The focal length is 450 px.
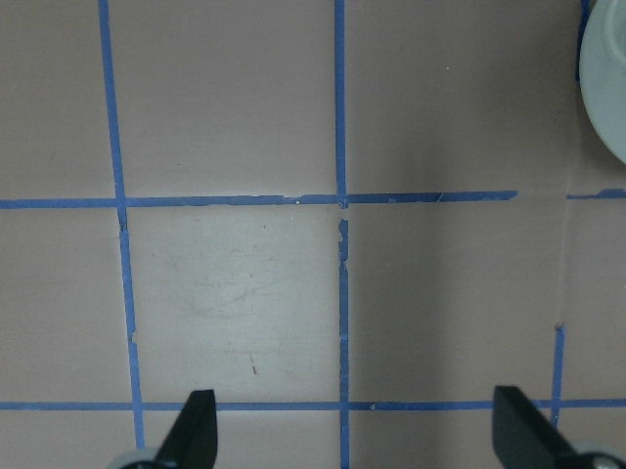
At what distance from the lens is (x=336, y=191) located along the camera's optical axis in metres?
0.483

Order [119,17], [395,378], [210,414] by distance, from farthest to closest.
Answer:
1. [395,378]
2. [119,17]
3. [210,414]

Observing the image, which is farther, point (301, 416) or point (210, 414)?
point (301, 416)

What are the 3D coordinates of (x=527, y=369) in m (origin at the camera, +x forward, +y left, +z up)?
(0.510, -0.237, -0.154)

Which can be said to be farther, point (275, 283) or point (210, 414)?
point (275, 283)

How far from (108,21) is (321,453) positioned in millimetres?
529

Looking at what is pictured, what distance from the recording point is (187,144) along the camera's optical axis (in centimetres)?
47.8

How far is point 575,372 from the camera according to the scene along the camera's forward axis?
50.9cm

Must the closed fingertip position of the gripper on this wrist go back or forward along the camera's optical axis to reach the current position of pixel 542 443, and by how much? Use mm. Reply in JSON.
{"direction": "back", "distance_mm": 48}

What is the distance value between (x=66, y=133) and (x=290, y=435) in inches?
16.48

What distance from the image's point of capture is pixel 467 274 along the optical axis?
1.620 feet

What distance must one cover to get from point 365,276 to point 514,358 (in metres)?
0.194

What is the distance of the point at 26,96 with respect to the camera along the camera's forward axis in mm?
474

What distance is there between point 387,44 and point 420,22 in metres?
0.038

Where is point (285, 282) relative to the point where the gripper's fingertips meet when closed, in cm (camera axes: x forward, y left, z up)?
(33.9, 4.7, 0.4)

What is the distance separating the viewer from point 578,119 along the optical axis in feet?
1.526

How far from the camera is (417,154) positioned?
1.558ft

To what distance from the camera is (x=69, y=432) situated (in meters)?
0.536

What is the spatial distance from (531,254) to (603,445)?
0.248 meters

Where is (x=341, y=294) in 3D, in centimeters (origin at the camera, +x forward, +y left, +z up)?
(50.1, -2.7, -6.8)

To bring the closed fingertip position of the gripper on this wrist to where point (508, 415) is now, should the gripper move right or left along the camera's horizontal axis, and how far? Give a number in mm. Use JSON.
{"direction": "right", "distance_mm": 44}

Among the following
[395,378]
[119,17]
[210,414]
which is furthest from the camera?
[395,378]

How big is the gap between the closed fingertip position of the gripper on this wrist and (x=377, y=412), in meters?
0.396

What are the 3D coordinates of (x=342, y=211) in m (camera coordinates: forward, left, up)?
(0.486, -0.027, 0.024)

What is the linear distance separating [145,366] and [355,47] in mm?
421

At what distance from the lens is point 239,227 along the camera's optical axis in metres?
0.491

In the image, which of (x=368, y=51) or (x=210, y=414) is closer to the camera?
(x=210, y=414)
